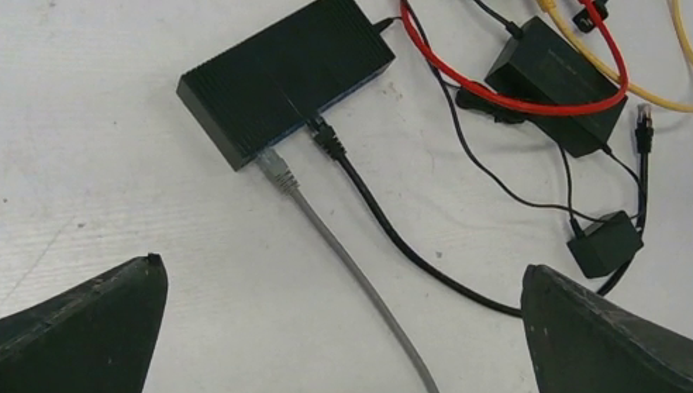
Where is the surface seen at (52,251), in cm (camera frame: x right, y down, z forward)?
(-17.2, 3.2, 36.0)

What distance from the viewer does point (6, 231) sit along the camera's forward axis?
1.163ft

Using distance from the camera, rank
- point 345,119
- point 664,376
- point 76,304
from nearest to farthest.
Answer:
1. point 664,376
2. point 76,304
3. point 345,119

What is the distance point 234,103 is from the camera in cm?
39.1

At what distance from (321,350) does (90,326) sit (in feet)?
0.977

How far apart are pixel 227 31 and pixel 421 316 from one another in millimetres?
242

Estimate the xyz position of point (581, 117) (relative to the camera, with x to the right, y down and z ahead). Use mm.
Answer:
(183, -61, 471)

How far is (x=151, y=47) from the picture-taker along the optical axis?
40.9cm

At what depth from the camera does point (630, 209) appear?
516 millimetres

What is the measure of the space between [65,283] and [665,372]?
13.69 inches

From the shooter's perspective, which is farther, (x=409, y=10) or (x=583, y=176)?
(x=583, y=176)

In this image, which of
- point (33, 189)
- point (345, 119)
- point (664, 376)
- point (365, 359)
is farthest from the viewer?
point (345, 119)

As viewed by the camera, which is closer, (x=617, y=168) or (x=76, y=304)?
(x=76, y=304)

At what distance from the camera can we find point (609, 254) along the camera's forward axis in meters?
0.464

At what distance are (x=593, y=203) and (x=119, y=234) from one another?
36.9 centimetres

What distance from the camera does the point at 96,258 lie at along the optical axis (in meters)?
0.367

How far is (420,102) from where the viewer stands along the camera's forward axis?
1.543ft

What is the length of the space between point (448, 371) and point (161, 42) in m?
0.299

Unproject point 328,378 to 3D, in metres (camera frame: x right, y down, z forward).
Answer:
(-0.011, 0.118, 0.396)

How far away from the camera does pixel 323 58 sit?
0.421 meters

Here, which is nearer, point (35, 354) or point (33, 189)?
point (35, 354)

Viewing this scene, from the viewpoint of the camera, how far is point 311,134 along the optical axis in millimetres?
429

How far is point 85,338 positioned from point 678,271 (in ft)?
1.738
